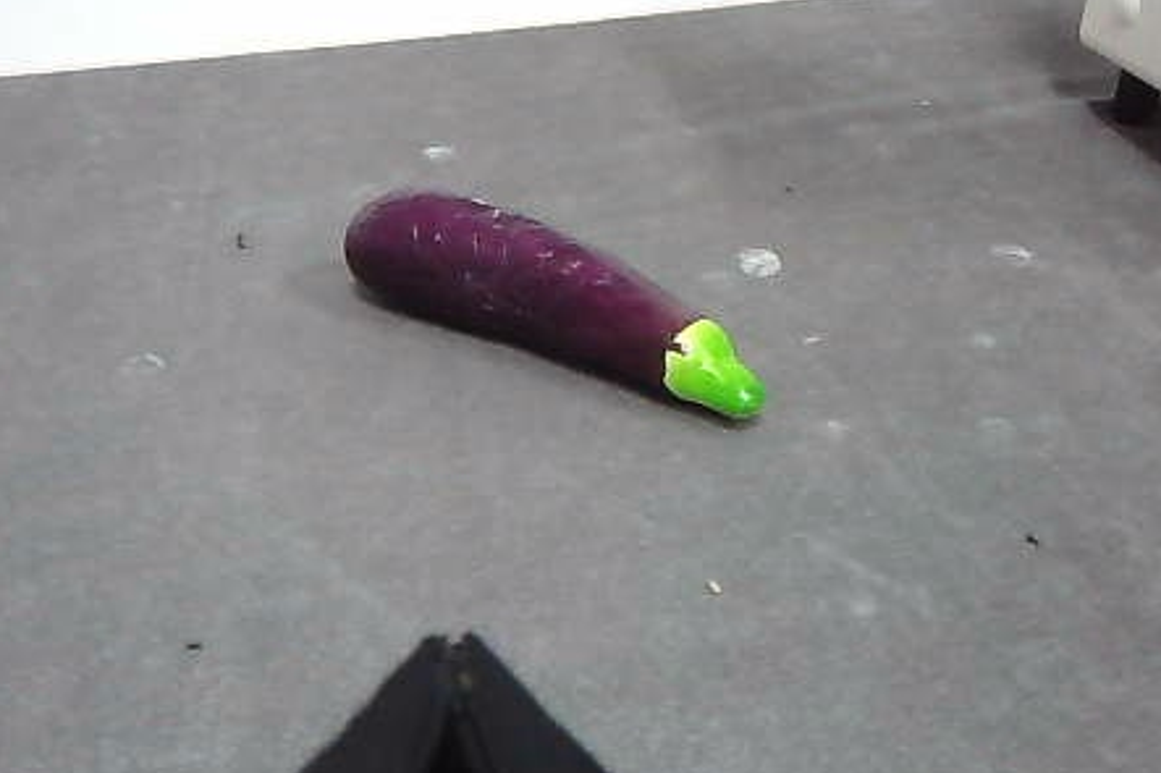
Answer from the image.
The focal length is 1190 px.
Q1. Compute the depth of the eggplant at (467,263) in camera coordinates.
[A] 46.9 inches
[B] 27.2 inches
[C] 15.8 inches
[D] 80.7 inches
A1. [C]

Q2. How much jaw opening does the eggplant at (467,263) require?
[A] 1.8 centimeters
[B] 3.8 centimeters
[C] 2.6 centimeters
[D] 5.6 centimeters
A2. [B]

